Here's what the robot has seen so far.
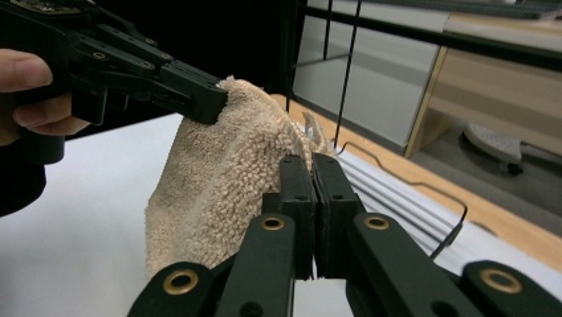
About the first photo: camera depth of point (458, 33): 1178mm
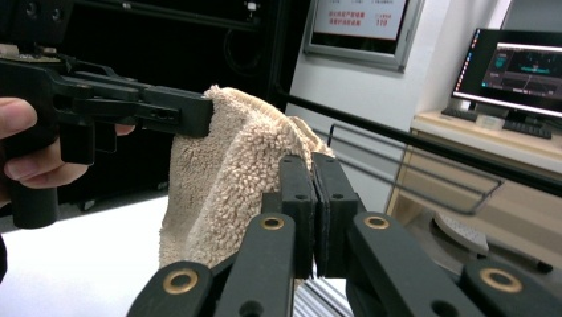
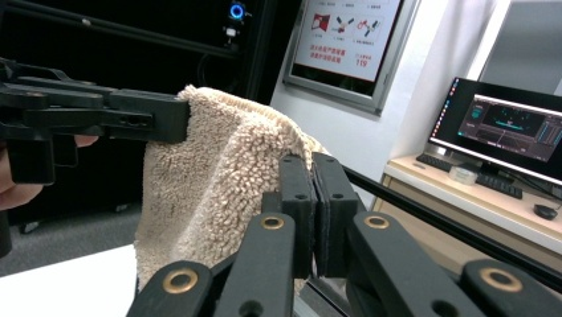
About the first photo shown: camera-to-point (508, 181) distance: 1471mm
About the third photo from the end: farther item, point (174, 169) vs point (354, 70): point (354, 70)
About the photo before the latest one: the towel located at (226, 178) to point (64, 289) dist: 418mm
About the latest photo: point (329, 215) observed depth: 78mm
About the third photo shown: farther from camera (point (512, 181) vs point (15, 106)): point (512, 181)
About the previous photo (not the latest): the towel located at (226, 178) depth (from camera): 119mm
